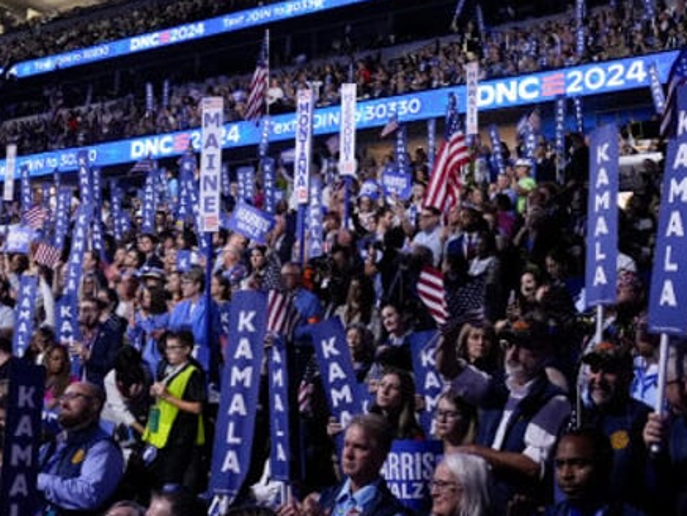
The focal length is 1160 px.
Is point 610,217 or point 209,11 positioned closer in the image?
point 610,217

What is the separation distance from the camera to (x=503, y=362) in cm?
733

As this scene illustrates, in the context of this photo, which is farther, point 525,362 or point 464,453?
point 525,362

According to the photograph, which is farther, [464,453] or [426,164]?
[426,164]

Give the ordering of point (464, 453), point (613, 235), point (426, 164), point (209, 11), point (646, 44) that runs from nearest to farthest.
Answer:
point (464, 453)
point (613, 235)
point (426, 164)
point (646, 44)
point (209, 11)

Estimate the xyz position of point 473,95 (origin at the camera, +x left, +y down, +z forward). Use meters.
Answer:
(-1.75, -2.20, 15.90)

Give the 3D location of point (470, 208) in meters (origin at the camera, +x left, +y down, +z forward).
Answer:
(-1.18, -0.46, 10.98)

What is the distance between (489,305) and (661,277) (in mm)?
4250

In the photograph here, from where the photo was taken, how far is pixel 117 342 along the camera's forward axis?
9503mm

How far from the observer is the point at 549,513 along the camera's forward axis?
4231 mm

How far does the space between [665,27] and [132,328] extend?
52.0ft

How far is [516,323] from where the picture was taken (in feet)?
20.0

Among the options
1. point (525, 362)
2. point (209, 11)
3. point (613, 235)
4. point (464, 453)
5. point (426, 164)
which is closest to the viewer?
point (464, 453)

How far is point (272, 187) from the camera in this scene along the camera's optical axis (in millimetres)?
17947

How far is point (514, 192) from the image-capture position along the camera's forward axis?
14280 mm

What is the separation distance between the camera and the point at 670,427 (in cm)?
498

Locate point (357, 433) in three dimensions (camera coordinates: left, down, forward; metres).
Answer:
(-0.05, 0.70, 4.63)

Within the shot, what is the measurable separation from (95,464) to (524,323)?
2.16 metres

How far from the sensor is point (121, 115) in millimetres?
33943

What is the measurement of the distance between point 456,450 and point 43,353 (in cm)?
450

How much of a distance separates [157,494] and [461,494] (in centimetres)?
108

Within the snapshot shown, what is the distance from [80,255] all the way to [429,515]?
7.53 metres

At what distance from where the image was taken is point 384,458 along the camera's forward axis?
186 inches
